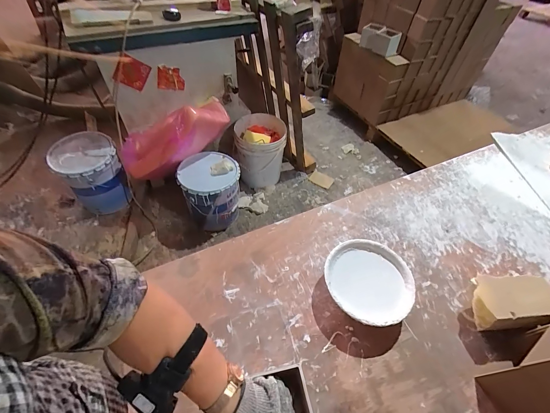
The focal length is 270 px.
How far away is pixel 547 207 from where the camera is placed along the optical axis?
749mm

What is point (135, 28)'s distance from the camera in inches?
46.77

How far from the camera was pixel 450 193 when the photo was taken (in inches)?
30.01

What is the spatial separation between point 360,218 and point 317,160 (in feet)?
4.069

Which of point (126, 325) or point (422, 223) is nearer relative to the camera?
point (126, 325)

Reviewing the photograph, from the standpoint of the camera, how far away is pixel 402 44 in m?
1.630

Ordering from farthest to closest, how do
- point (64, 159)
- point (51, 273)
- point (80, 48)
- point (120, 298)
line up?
point (64, 159) > point (80, 48) > point (120, 298) > point (51, 273)

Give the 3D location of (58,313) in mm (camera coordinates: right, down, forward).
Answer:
(-186, 92, 228)

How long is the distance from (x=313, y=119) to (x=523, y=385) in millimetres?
2014

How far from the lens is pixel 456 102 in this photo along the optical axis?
2098 mm

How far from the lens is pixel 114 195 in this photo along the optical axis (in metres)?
1.478

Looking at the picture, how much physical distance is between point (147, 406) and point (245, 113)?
1478mm

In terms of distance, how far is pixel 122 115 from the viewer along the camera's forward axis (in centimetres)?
132.9

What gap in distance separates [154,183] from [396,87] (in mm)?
1649

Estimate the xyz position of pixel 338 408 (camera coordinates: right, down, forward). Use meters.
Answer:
(0.106, 0.333, 0.438)

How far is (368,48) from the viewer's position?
5.836 feet

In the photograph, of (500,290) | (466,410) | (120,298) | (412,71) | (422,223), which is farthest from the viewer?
(412,71)

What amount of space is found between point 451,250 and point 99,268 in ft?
2.338

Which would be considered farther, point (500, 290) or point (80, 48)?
point (80, 48)

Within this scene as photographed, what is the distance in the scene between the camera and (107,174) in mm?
1374

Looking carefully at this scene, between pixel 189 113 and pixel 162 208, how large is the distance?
0.690m

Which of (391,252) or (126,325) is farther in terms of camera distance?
(391,252)

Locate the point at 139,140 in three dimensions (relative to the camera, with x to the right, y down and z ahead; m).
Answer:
(-0.663, -0.322, 1.301)
